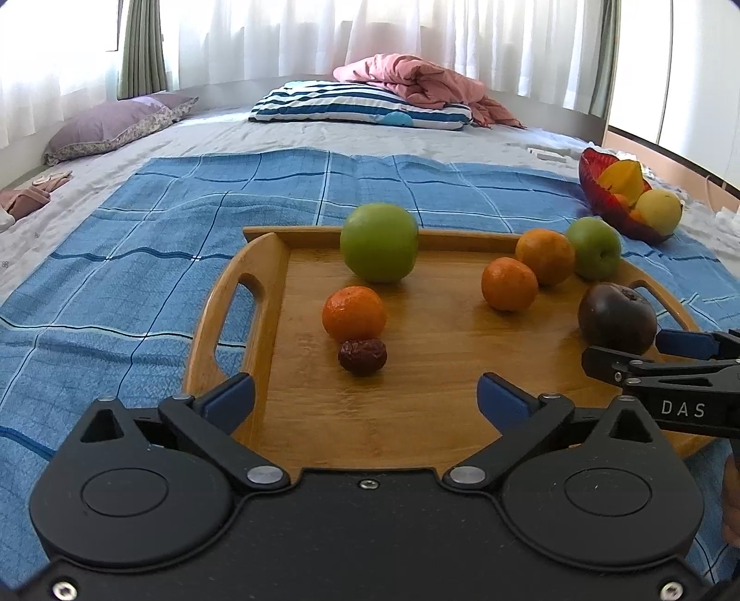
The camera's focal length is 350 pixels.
Depth to the spot at pixel (313, 49), please. I need it in centimeters.
122 centimeters.
Range to the spot at pixel (409, 221), in centimeters?
24 centimeters.
The spot at pixel (463, 84) is how far from the spot at pixel (459, 533), in centimeters?
133 centimeters.
Work out how far the spot at pixel (605, 176) is from the camera's viewpoint. I need it in centimeters.
46 centimeters.
From the camera, how far is the spot at pixel (447, 32), in centimeters?
121 centimeters.
Please tell me whether the spot at pixel (459, 533) or the spot at pixel (414, 165) is farther from the camera.
The spot at pixel (414, 165).
How far back from the lens is the spot at pixel (463, 84), in centimeters?
106 centimeters.
